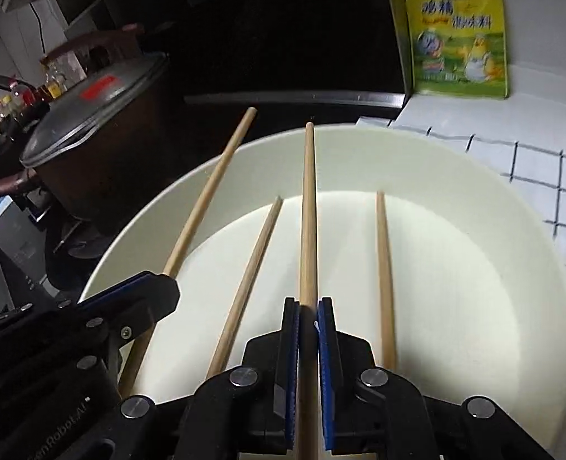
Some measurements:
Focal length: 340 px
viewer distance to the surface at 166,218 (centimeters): 26.5
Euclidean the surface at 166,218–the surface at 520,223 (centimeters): 24.8
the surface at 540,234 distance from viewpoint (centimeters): 13.4
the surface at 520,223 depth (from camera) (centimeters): 15.2
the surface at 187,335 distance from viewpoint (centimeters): 23.2
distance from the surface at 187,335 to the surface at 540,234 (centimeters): 23.1
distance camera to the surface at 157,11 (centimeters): 50.1
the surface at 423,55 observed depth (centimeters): 37.1
